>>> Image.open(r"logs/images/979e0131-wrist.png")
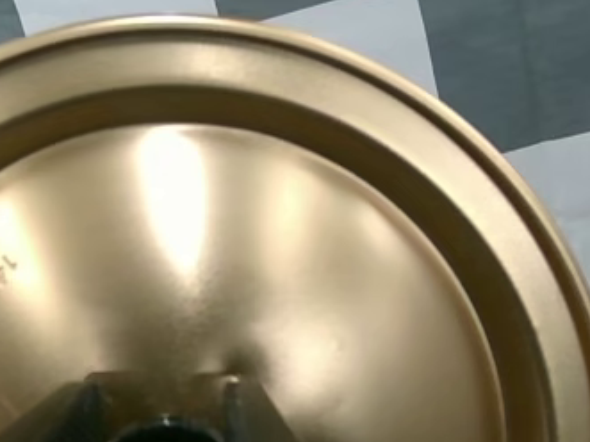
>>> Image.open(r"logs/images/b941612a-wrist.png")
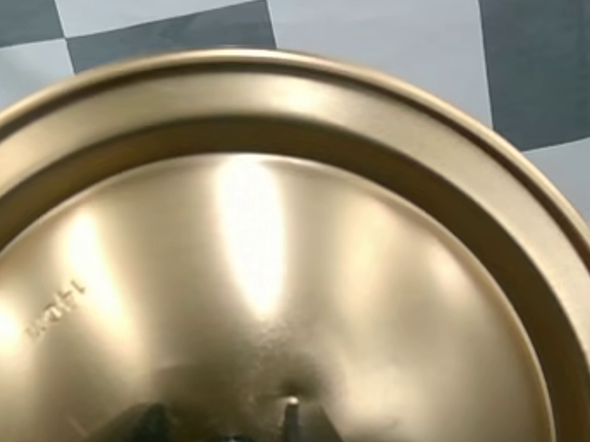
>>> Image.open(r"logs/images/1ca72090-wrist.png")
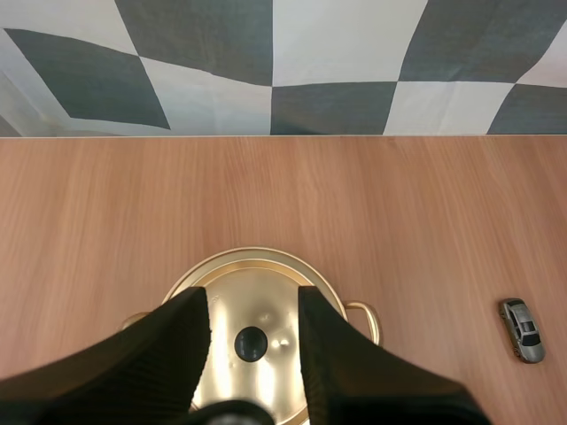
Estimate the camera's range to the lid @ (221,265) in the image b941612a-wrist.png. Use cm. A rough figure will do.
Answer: 16 centimetres, roughly.
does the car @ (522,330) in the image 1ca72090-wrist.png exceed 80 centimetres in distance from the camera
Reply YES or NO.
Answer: NO.
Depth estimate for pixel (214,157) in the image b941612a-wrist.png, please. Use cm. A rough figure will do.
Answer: Roughly 16 centimetres.
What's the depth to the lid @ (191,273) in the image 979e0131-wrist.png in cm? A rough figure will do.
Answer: I'd say 15 centimetres.
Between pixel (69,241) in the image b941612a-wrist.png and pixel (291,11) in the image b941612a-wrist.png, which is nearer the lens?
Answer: Pixel (69,241) in the image b941612a-wrist.png is in front.
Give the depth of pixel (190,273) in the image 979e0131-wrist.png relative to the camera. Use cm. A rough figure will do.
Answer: Roughly 15 centimetres.
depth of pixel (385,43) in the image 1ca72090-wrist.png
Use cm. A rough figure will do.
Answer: Approximately 38 centimetres.
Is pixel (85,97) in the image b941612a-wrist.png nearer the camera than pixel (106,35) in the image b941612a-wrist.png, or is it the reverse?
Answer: Should be pixel (85,97) in the image b941612a-wrist.png.
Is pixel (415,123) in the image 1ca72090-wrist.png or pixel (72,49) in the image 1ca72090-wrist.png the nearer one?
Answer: Pretty sure it's pixel (72,49) in the image 1ca72090-wrist.png.
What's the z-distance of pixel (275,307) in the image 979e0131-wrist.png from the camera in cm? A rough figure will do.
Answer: About 15 centimetres.
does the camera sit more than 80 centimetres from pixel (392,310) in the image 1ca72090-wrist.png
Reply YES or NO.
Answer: NO.
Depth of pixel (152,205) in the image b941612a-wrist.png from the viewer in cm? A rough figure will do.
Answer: 16 centimetres.
